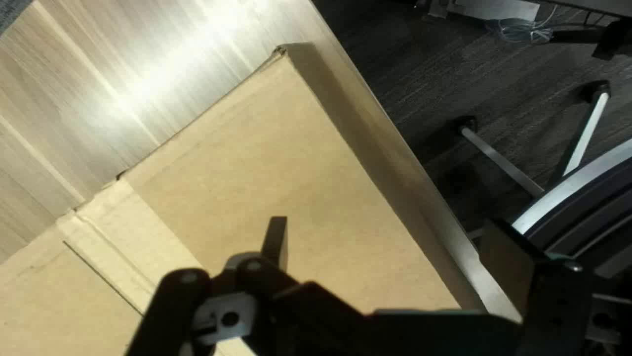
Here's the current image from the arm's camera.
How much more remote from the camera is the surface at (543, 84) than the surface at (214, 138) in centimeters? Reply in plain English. It's 91.3 cm deeper.
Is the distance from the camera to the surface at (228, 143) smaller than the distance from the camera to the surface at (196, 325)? No
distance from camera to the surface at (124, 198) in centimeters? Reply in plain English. Maybe 24.9 cm.
